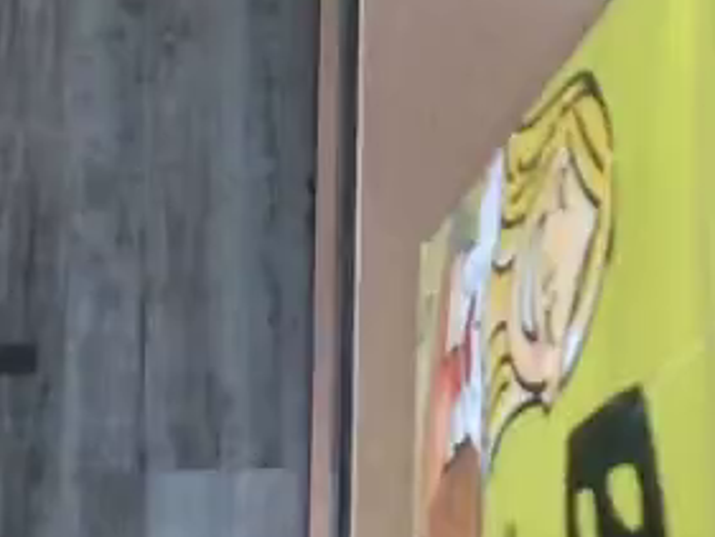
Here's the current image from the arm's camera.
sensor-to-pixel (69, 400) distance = 97.4 cm
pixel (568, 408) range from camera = 14.7 cm
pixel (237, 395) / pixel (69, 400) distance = 10.2 cm
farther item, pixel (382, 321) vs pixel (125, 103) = pixel (125, 103)
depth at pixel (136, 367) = 98.0 cm
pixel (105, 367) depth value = 97.9 cm
